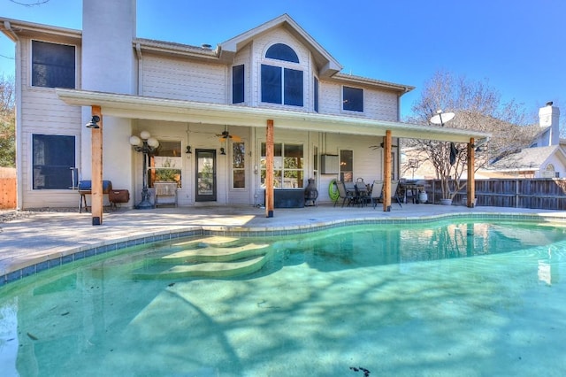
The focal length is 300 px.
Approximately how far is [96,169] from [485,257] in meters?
7.19

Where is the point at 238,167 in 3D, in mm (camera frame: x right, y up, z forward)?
(-1505, 700, 9977)

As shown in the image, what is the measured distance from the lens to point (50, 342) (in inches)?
92.7

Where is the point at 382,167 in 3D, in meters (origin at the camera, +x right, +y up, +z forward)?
(4.08, 0.85, 12.15)

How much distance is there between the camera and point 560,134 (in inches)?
910

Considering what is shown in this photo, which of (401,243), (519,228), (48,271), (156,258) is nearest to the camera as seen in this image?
(48,271)

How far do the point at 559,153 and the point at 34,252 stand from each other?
25158 millimetres

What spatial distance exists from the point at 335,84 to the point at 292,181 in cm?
408

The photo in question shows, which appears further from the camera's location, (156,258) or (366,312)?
(156,258)

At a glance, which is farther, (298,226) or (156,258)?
(298,226)

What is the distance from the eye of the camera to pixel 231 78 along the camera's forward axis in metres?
9.49

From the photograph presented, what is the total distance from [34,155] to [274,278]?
322 inches

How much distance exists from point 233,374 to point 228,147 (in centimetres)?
851

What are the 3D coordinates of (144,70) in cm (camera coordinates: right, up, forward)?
(-412, 351, 881)

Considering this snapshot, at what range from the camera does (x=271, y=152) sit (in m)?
7.08

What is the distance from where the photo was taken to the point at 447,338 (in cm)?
245

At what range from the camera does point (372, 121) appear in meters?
7.92

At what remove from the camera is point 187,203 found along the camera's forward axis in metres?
9.68

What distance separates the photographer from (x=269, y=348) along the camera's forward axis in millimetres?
2295

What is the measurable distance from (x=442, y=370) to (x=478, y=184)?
40.2ft

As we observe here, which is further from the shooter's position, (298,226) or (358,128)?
(358,128)

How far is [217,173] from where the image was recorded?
392 inches

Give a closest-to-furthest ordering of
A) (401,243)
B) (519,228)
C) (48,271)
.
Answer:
(48,271), (401,243), (519,228)
